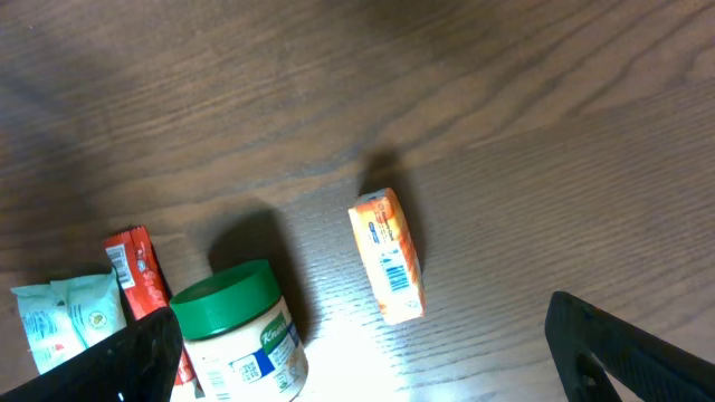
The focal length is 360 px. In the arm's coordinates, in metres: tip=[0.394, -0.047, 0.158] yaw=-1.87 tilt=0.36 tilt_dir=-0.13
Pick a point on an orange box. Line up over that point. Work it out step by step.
Orange box: pixel (383, 239)
Going straight down, the gripper lands at: (367, 245)
Offset right in the image ≈ 0.009 m
Offset up in the image ≈ 0.004 m
Image right, in the arm's axes = (cos(yaw), sin(yaw)) = (cos(-1.87), sin(-1.87)) = (-0.295, -0.956)
Image up, in the arm's axes = (-sin(yaw), cos(yaw)) = (0.956, -0.295)
Move = offset right × image right + offset up × image up = 0.009 × (-0.295, -0.956) + 0.004 × (0.956, -0.295) = (0.001, -0.010) m
New position = tip + move = (0.394, -0.047) + (0.001, -0.010) = (0.395, -0.057) m
Distance to move = √(0.001² + (-0.010)²) = 0.010 m
Already lined up (within 0.02 m)? 0.010 < 0.02, so yes
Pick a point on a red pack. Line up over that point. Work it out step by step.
Red pack: pixel (127, 246)
Going straight down, the gripper lands at: (367, 245)
Offset right in the image ≈ -0.179 m
Offset up in the image ≈ -0.013 m
Image right, in the arm's axes = (cos(yaw), sin(yaw)) = (cos(-1.87), sin(-1.87)) = (-0.295, -0.956)
Image up, in the arm's axes = (-sin(yaw), cos(yaw)) = (0.956, -0.295)
Move = offset right × image right + offset up × image up = -0.179 × (-0.295, -0.956) + (-0.013) × (0.956, -0.295) = (0.040, 0.175) m
New position = tip + move = (0.394, -0.047) + (0.040, 0.175) = (0.434, 0.128) m
Distance to move = √(0.040² + 0.175²) = 0.180 m
Already lined up (within 0.02 m)? 0.180 ≥ 0.02, so no
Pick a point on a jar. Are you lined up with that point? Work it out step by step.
Jar: pixel (241, 341)
Going straight down, the gripper lands at: (367, 245)
Offset right in the image ≈ -0.072 m
Offset up in the image ≈ -0.056 m
Image right, in the arm's axes = (cos(yaw), sin(yaw)) = (cos(-1.87), sin(-1.87)) = (-0.295, -0.956)
Image up, in the arm's axes = (-sin(yaw), cos(yaw)) = (0.956, -0.295)
Move = offset right × image right + offset up × image up = -0.072 × (-0.295, -0.956) + (-0.056) × (0.956, -0.295) = (-0.032, 0.085) m
New position = tip + move = (0.394, -0.047) + (-0.032, 0.085) = (0.362, 0.038) m
Distance to move = √((-0.032)² + 0.085²) = 0.091 m
Lined up (within 0.02 m)? 0.091 ≥ 0.02, so no
